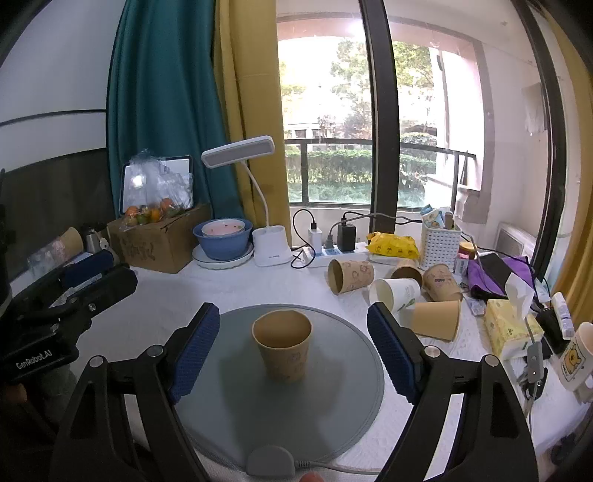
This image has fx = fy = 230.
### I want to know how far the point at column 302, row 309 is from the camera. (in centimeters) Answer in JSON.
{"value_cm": 42}

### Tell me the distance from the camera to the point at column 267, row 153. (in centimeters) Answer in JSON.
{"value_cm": 44}

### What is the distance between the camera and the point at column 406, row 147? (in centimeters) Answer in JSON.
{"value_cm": 200}

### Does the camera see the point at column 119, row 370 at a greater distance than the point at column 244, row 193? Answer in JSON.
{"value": false}

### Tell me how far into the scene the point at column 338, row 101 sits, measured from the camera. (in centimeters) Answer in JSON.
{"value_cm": 128}

